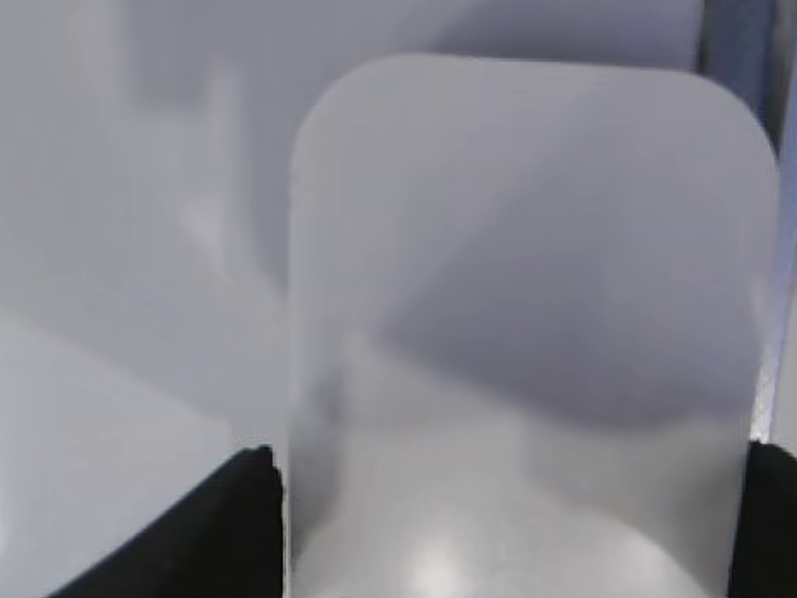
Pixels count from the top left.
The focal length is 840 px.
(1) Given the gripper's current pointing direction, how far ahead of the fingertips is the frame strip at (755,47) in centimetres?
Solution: About 3.1 cm.
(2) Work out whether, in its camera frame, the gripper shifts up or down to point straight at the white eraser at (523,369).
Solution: Move the hand up.
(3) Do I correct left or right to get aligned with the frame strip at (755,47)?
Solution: Right, that's it.
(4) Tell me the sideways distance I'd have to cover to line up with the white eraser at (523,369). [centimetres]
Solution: From here, 0.3 cm right.
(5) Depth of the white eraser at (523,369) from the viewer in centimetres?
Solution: 10.6 cm or so.
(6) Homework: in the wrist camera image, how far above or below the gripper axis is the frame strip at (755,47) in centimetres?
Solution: 5.8 cm up relative to the gripper axis.
